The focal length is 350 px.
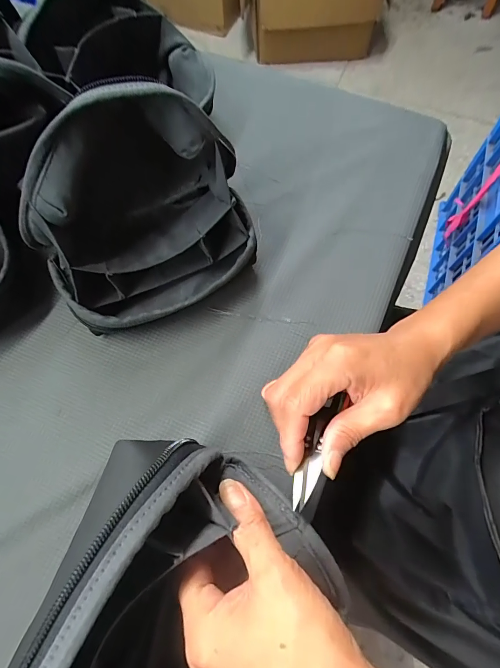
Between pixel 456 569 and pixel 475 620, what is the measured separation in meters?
0.037

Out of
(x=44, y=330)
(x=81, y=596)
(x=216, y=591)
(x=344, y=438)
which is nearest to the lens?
(x=81, y=596)

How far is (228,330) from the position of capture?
31.2 centimetres

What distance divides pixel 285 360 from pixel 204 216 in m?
0.136

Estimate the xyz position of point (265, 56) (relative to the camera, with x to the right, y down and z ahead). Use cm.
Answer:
(9.6, -170.4, 217.2)

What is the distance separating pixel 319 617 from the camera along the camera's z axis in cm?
14.9

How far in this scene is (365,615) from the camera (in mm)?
334

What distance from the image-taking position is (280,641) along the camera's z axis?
144mm

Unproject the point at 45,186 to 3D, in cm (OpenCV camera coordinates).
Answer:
(-13.1, -9.4, 22.6)

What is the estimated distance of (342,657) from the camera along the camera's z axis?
0.464 feet

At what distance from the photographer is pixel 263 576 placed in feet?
0.517

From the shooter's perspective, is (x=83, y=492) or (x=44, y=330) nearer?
(x=83, y=492)

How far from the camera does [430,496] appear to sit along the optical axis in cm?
36.7

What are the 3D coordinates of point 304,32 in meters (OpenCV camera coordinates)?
(0.226, -1.239, 1.454)

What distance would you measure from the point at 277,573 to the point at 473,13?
1996 millimetres

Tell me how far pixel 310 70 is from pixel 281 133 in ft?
4.669

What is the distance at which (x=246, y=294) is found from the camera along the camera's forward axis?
0.327m

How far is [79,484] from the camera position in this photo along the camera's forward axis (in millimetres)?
270

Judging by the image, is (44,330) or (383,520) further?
(383,520)

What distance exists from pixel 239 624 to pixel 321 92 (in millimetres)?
496

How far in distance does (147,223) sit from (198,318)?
0.092 m

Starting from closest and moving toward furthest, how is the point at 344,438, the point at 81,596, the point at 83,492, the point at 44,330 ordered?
1. the point at 81,596
2. the point at 344,438
3. the point at 83,492
4. the point at 44,330

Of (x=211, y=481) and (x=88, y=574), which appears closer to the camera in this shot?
(x=88, y=574)
